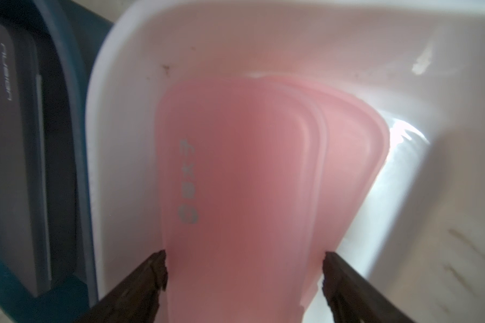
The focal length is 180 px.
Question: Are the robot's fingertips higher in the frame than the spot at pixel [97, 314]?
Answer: yes

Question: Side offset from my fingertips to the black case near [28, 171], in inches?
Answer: left 4.9

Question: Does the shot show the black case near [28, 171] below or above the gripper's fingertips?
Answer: above

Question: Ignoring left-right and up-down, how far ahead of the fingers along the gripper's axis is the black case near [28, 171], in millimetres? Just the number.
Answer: 30

